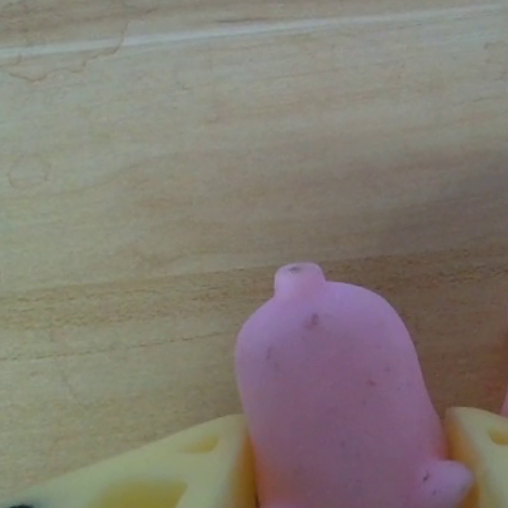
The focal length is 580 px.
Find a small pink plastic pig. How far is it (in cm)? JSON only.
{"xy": [360, 489], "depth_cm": 7.4}
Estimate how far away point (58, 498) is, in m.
0.064
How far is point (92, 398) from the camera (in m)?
0.109
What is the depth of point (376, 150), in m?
0.134
